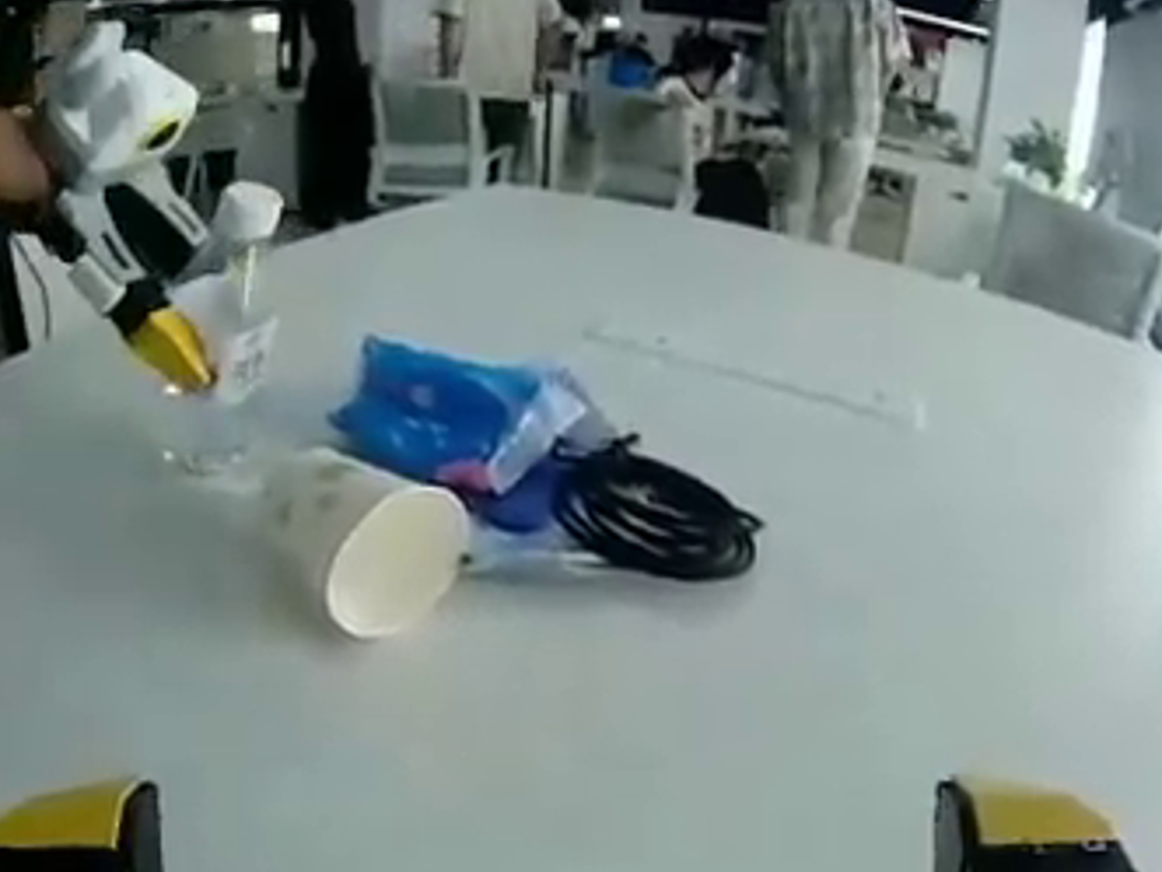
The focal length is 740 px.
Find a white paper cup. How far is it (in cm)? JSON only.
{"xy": [372, 541], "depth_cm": 30.5}
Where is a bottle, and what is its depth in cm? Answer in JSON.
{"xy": [208, 432], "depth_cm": 46.7}
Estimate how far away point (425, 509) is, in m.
0.32
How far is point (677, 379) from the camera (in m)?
0.58
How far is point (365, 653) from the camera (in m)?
0.31
